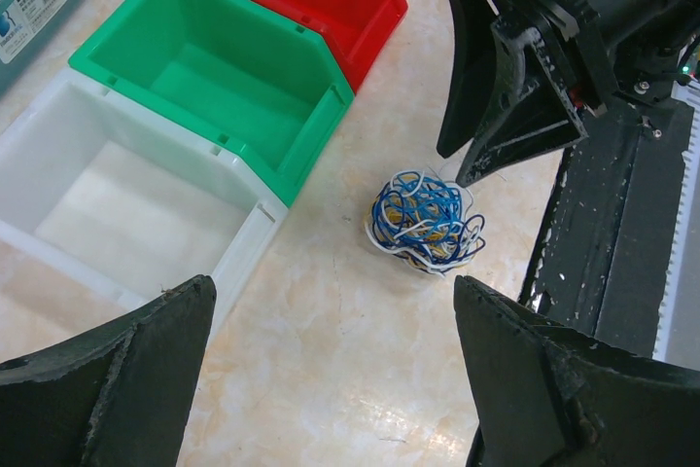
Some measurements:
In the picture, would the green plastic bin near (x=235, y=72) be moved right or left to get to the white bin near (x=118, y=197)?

left

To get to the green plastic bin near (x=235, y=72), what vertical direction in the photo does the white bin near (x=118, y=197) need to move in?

up

